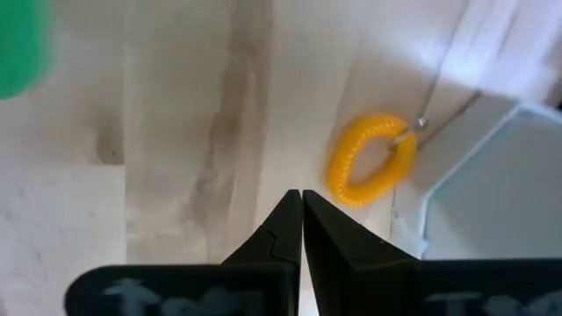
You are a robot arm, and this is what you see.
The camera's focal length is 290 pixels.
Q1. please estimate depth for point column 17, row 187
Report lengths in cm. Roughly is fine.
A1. 10 cm

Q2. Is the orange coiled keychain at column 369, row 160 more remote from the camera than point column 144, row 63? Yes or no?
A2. yes

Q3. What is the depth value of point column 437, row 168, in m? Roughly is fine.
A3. 0.15 m

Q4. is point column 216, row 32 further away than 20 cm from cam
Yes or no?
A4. no

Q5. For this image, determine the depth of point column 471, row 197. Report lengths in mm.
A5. 135 mm

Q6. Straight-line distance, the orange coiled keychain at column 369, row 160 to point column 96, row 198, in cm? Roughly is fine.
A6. 13 cm

